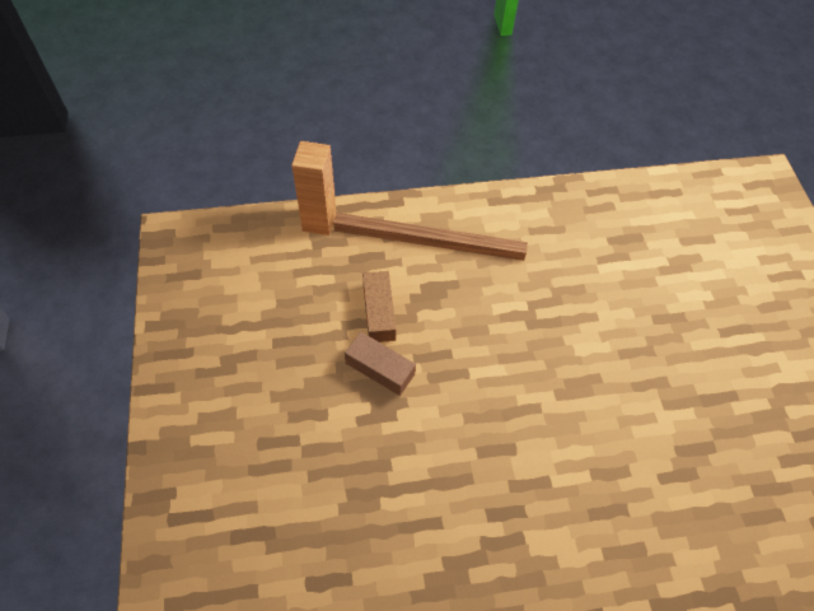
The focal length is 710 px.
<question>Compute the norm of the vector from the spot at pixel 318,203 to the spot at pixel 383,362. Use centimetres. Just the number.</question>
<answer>25</answer>
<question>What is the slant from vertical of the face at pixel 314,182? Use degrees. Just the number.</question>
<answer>0</answer>
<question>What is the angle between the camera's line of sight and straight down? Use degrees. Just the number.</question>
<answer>31</answer>
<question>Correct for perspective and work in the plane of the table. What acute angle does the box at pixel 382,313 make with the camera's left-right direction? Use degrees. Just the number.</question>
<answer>83</answer>
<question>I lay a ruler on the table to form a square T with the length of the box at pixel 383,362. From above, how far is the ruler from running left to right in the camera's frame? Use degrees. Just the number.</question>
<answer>60</answer>
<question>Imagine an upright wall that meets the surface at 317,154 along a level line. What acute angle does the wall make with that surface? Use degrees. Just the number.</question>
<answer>90</answer>
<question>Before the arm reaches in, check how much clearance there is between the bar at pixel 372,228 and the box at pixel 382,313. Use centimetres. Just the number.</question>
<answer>8</answer>
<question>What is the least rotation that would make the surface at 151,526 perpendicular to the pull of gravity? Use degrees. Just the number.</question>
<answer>0</answer>
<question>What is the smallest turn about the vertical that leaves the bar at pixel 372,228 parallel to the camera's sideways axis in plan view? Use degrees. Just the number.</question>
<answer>10</answer>
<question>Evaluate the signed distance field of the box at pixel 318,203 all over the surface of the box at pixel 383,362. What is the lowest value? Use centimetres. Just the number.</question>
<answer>19</answer>
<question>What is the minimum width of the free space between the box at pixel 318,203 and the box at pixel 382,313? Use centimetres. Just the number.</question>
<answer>10</answer>
